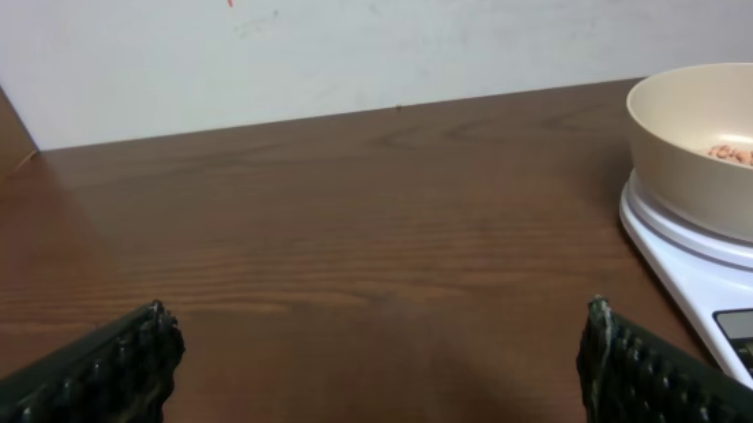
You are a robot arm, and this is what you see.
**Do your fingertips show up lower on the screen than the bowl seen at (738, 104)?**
yes

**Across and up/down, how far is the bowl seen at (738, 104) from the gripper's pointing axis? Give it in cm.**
right by 27.3 and down by 2.4

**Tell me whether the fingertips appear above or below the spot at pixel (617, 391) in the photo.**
above

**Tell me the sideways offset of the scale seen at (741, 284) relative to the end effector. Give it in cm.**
right by 21.4

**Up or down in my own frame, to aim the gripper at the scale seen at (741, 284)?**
down

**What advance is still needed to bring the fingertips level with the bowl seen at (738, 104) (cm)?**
25.5

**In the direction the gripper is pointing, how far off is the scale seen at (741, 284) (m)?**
0.135

